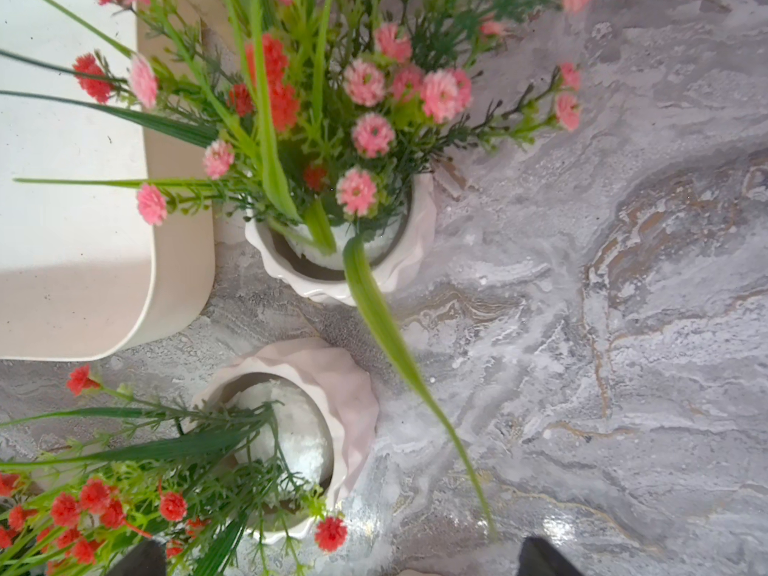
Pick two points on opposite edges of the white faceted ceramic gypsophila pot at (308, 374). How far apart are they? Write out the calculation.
Real span ≈ 7.9 cm
Edge pixels: (243, 356), (368, 454)
Apparent span = √((368 - 243)² + (454 - 356)²) = 159 px
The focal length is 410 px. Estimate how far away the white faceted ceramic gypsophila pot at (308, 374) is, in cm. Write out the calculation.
Depth = focal length · real span / apparent span = 410 · 7.9 / 159 = 20.4 cm
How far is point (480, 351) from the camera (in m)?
0.24
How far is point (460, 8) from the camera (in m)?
0.11
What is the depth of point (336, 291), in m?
0.18
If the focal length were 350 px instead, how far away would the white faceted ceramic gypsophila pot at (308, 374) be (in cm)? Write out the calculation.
Depth = focal length · real span / apparent span = 350 · 7.9 / 159 = 17.4 cm
